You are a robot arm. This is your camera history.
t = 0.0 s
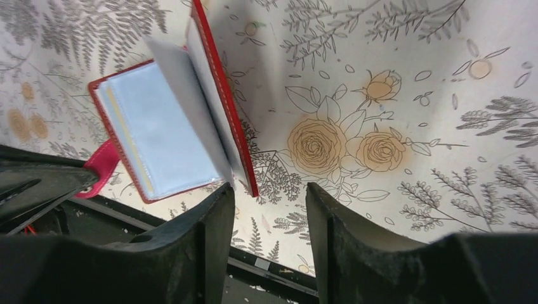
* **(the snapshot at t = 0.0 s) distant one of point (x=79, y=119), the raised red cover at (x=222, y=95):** point (x=79, y=119)
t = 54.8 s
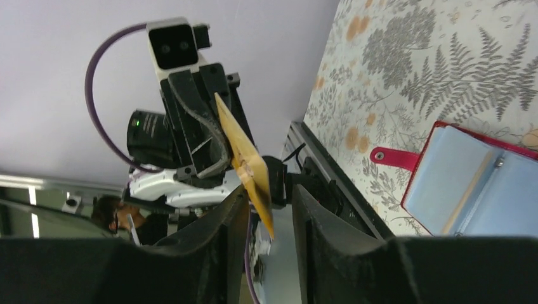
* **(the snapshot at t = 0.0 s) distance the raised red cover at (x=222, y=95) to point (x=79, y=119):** 22 centimeters
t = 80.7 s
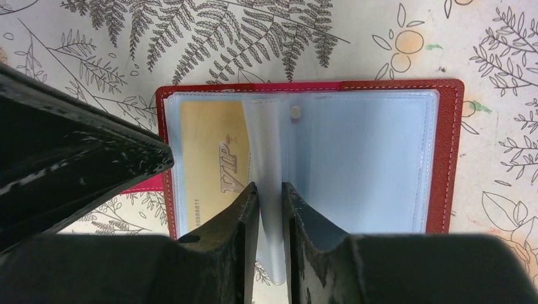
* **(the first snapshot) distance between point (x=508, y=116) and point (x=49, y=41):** 36 centimeters
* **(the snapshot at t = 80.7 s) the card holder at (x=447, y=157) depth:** 14 centimeters
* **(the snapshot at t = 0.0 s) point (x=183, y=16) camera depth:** 19 centimeters
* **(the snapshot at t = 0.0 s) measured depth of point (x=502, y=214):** 15 centimeters
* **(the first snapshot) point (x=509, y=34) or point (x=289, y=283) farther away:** point (x=289, y=283)
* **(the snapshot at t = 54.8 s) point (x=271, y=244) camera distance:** 79 centimeters
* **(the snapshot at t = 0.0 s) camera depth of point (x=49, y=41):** 26 centimeters
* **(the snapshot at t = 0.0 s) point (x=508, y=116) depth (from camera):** 14 centimeters
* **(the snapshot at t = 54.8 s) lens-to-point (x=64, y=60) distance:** 64 centimeters
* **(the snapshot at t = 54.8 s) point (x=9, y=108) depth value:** 67 centimeters
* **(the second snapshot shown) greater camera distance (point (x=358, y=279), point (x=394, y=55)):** point (x=394, y=55)
